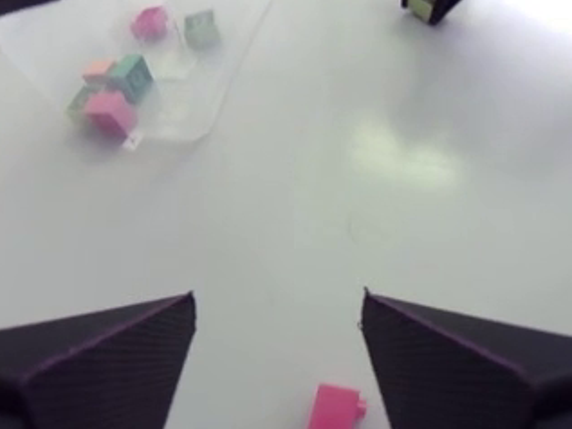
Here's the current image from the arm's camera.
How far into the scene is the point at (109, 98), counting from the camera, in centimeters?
The depth is 29.6 centimeters.
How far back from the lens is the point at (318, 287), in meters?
It's 0.232 meters away.
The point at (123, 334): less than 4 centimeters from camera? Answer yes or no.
No.
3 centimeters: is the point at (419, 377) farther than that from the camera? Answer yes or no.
Yes.
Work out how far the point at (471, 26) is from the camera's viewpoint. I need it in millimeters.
Maybe 341 millimeters.
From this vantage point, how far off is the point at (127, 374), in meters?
0.068 meters from the camera.
